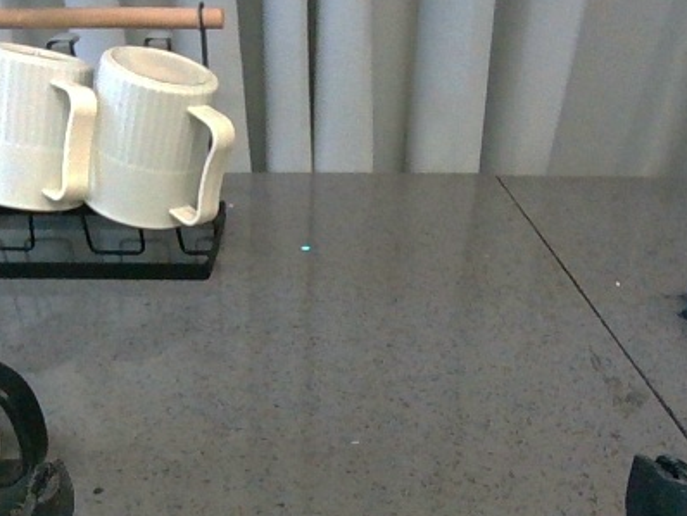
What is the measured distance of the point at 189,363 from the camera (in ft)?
1.33

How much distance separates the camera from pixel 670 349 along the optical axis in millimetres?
442

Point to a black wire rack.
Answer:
(66,235)

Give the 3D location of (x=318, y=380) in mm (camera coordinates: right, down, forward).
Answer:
(-15, 71, 396)

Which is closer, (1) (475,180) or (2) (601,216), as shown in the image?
(2) (601,216)

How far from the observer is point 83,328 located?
0.44 metres

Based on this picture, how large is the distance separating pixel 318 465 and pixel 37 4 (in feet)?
1.90

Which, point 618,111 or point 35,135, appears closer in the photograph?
point 35,135

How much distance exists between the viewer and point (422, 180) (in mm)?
723

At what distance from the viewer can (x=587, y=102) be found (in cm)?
76.0

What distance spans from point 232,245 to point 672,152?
51.4 cm

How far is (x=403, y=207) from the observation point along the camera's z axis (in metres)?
0.66

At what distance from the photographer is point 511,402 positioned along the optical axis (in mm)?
383

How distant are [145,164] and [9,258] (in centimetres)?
17.6

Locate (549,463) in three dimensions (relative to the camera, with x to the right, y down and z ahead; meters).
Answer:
(0.100, 0.100, 0.337)

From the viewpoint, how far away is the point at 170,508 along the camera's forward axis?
0.29m

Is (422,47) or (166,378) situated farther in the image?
(422,47)

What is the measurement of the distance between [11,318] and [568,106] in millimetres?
589
